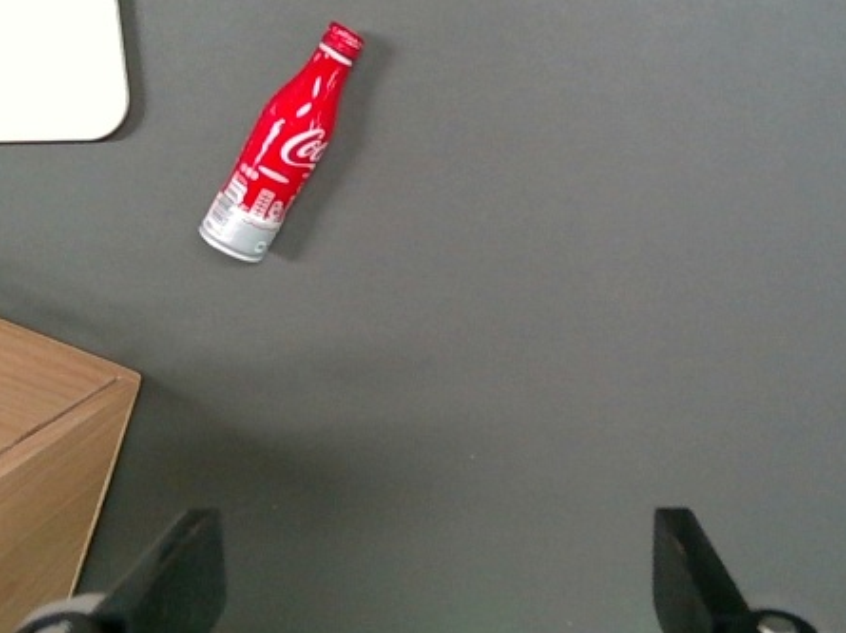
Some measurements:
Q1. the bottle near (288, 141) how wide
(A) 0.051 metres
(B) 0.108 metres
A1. (A) 0.051 metres

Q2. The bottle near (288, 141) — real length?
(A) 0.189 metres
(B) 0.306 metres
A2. (A) 0.189 metres

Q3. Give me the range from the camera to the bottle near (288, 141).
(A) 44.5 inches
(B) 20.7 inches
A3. (B) 20.7 inches

